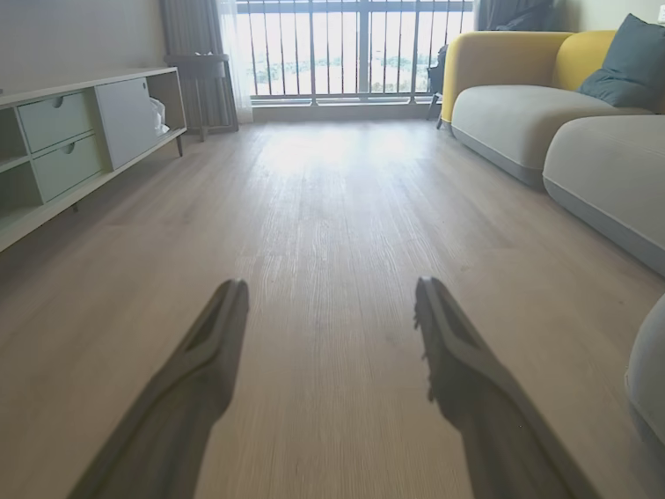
how far is it the point at (272,321) to the point at (39,295)
I need it in metres. Use a full sentence. Going straight from the point at (272,321) to the point at (39,295) covers 0.68 meters.
What depth would a depth sensor at the camera report for the point at (458,65)? I need it in metres. Use a full sentence. The point at (458,65) sits 2.63 meters from the camera.
How much distance separates the camera from the point at (192,190)? I need it in metres. Use a full sentence. The distance from the camera to the point at (192,190) comes out to 1.99 meters.
What's the z-distance of the point at (40,153) from the camera? I need it in metres. Use a full sentence. The depth of the point at (40,153) is 1.27 meters.
checking depth order, the point at (272,321) or the point at (185,26) nearer the camera? Use a full sentence. Of the point at (272,321) and the point at (185,26), the one in front from the camera's view is the point at (272,321).
Give me the depth of the point at (39,295). I need it in metres. Use a full sentence. Measured from the camera, the point at (39,295) is 1.20 meters away.
